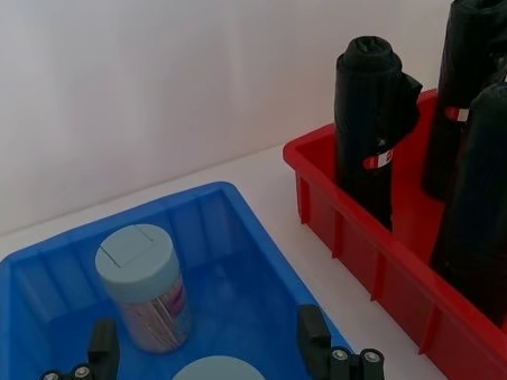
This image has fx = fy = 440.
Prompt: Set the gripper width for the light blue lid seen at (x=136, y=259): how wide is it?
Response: about 1.8 inches

